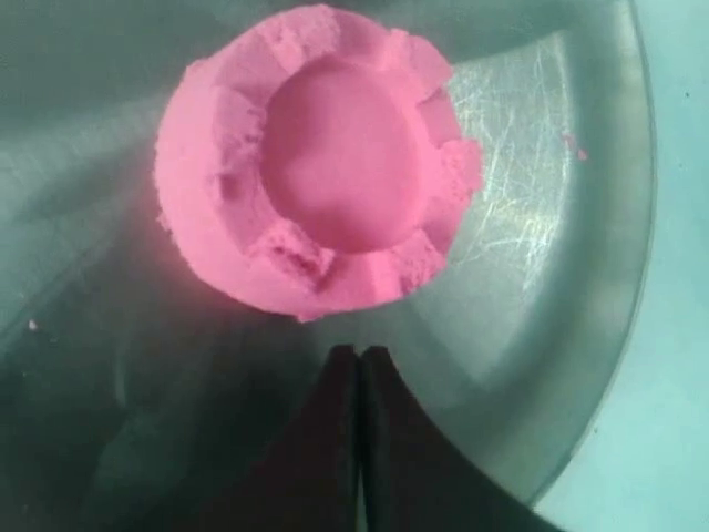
closer to camera: the spot at pixel (120, 435) or the spot at pixel (633, 420)?
=> The spot at pixel (120, 435)
Judging from the image, how far is the spot at pixel (120, 435) from the spot at pixel (297, 26) (centimeters)?
=> 8.5 centimetres
Estimate depth: the spot at pixel (542, 197). In centimeters, please.
=> 17.7 centimetres
What's the camera's distance to the spot at pixel (213, 483) (centimeters)?
=> 11.4 centimetres
Depth estimate for the spot at pixel (157, 512), please. In centimeters, please.
=> 10.8 centimetres
In this picture, how far from the camera is the spot at pixel (197, 196) (centimeters)?
=> 9.5 centimetres
Along the viewing direction, how far away is the spot at pixel (297, 26) (centimeters)?
=> 10.1 centimetres
What distance is there between the spot at pixel (542, 197) and the spot at pixel (633, 420) (centimeters)?
=> 8.4 centimetres
